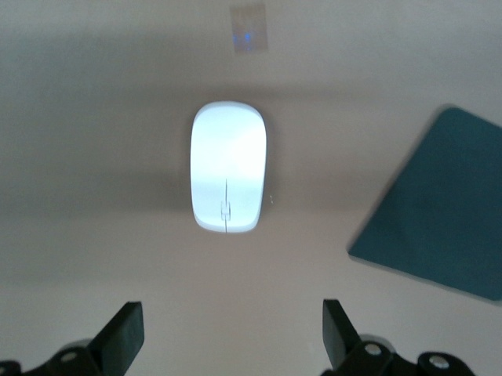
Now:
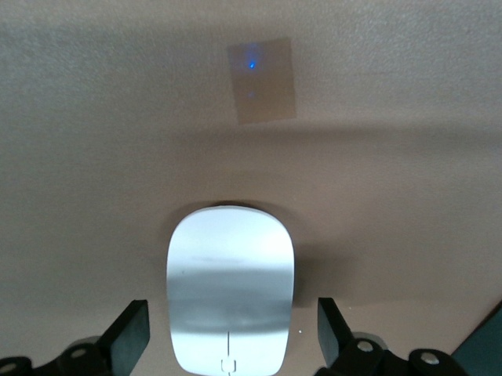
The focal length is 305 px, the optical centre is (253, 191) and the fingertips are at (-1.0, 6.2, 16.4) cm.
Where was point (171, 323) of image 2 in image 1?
[191, 183]
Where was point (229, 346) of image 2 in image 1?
[226, 190]
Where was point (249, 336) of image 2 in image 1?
[239, 182]
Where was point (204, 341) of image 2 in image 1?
[211, 184]
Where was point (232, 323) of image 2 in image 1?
[229, 175]
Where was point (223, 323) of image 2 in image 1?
[224, 174]
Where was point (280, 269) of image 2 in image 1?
[258, 143]
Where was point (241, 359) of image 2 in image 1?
[234, 203]
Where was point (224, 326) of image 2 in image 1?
[224, 176]
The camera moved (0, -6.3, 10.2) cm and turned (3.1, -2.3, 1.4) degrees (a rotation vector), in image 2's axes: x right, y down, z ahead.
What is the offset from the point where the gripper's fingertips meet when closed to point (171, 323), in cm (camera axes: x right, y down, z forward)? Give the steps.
Match in image 1: (191, 183)
Lens distortion: small
With the camera's turn undone = (191, 183) rotated by (-3.1, 2.3, -1.4) degrees = (204, 201)
Disparity in y = 201 − 323 = -122 px
Pixels from centre = 201 − 191 = 10 px
Depth = (focal length × move down − pixels from centre × move ahead) ÷ disparity = (305 × (-6.3) − 10 × 10.2) ÷ (-122) = (-1921.5 − 102) ÷ (-122) = -2023.5 ÷ (-122) = 16.6 cm
Right of the camera = (x − centre x) × depth ÷ focal length = (171 − 253) × 16.6 ÷ 305 = -4.5 cm
Down from the camera = (y − centre y) × depth ÷ focal length = (323 − 191) × 16.6 ÷ 305 = 7.2 cm
Offset = (right, down, depth) − fingertips = (-4.5, 7.2, 16.6) − (-1.0, 6.2, 16.4) = (-3.5, 1.0, 0.2) cm
Between the fingers? maybe
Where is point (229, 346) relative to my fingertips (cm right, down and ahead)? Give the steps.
Match in image 1: (226, 190)
Lens distortion: small
With the camera's turn undone = (226, 190) rotated by (-3.1, 2.3, -1.4) degrees = (238, 207)
Disparity in y = 207 − 346 = -139 px
Pixels from centre = 207 − 191 = 16 px
Depth = (focal length × move down − pixels from centre × move ahead) ÷ disparity = (305 × (-6.3) − 16 × 10.2) ÷ (-139) = (-1921.5 − 163.2) ÷ (-139) = -2084.7 ÷ (-139) = 15.0 cm
Right of the camera = (x − centre x) × depth ÷ focal length = (229 − 253) × 15.0 ÷ 305 = -1.2 cm
Down from the camera = (y − centre y) × depth ÷ focal length = (346 − 191) × 15.0 ÷ 305 = 7.6 cm
Offset = (right, down, depth) − fingertips = (-1.2, 7.6, 15.0) − (-1.0, 6.2, 16.4) = (-0.2, 1.4, -1.4) cm
Between the fingers? maybe
